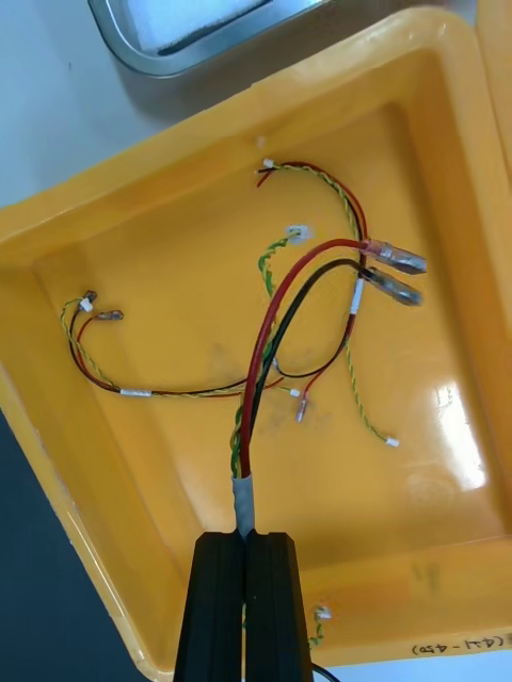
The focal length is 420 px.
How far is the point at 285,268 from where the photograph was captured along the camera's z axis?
27.2cm

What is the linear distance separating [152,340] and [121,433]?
0.273ft

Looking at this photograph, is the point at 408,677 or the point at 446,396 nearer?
the point at 446,396

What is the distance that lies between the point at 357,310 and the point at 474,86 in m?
0.132

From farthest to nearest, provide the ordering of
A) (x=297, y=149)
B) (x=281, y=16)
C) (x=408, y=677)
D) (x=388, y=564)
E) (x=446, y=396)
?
(x=408, y=677) → (x=388, y=564) → (x=446, y=396) → (x=297, y=149) → (x=281, y=16)

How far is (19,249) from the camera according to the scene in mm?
259

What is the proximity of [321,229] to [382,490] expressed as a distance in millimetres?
190

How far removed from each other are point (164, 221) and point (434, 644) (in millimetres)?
317

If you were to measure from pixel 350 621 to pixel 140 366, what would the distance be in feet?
0.758

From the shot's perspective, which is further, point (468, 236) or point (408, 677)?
point (408, 677)

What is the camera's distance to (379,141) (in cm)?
24.4

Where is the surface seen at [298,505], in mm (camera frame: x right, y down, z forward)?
(39, 126, 320)

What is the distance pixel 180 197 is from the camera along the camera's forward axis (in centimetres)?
27.1

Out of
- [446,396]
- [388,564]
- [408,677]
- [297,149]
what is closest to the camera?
[297,149]

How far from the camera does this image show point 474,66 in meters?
0.173

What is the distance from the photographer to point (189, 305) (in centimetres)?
29.1

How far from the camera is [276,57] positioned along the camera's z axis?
0.245m

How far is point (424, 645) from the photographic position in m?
0.259

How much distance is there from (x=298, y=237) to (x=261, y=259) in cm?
2.7

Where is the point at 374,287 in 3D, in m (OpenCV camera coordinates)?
(0.081, -0.034, 0.266)

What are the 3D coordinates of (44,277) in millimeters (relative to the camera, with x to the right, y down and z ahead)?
(-148, -46, 305)

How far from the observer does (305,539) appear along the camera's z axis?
0.327m

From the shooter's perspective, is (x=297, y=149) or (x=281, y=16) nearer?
(x=281, y=16)
